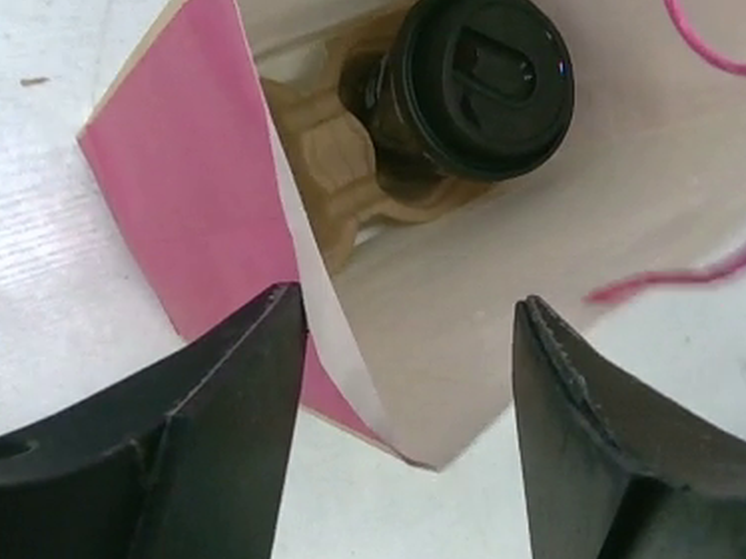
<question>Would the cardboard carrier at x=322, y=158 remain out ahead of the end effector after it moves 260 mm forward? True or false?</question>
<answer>false</answer>
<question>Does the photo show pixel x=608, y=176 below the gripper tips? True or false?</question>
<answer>false</answer>
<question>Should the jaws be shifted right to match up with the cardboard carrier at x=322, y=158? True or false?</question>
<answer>false</answer>
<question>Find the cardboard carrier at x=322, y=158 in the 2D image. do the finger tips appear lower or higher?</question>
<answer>lower</answer>
